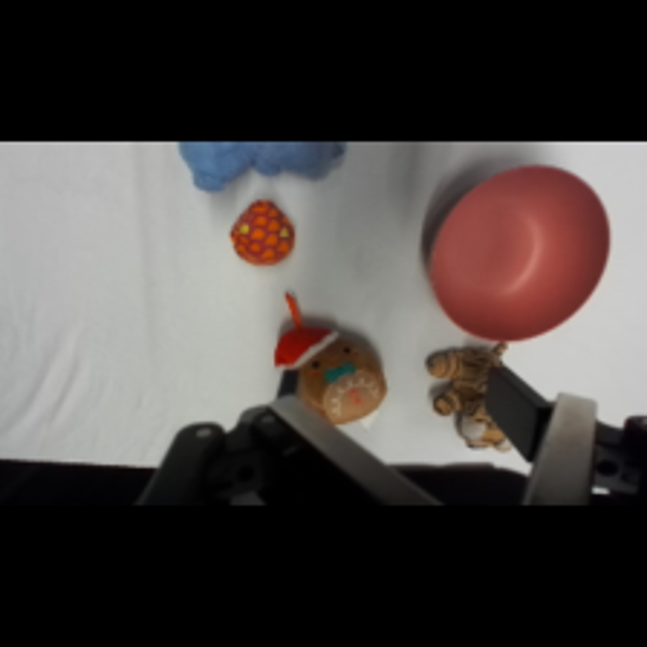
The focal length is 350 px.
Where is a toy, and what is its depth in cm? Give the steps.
Pixel: (264, 235)
Edge pixels: (243, 215), (284, 256)
Span in pixels = sqrt((284 - 243)^2 + (256 - 215)^2) = 58 px
True span: about 5.6 cm
Depth = focal length * true span / span in pixels = 350 * 5.6 / 58 = 33.8 cm
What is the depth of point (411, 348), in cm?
44.2
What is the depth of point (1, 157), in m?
0.375
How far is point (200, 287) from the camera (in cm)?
41.9
